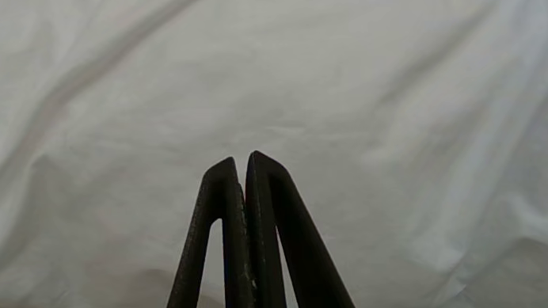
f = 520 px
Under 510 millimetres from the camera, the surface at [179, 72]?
Yes

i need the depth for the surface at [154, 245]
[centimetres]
Depth: 30.1 centimetres.

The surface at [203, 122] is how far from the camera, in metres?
Maybe 0.285 metres.

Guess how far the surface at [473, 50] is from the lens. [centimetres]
It's roughly 31.8 centimetres from the lens.

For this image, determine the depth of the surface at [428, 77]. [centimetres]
The camera is 30.9 centimetres from the surface at [428, 77].

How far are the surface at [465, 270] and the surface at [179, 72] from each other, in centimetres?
Close to 22.7 centimetres.

